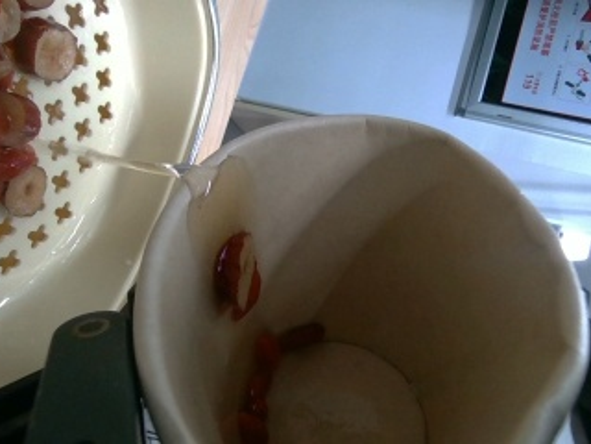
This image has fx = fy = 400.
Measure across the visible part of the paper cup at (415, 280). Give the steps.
Actual size ≈ 7.6 cm
Edge pixels: (137, 280), (577, 280)
Size in pixels = 577 - 137 = 440 px
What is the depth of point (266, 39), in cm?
155.8
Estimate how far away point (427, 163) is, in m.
0.094
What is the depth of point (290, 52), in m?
1.533
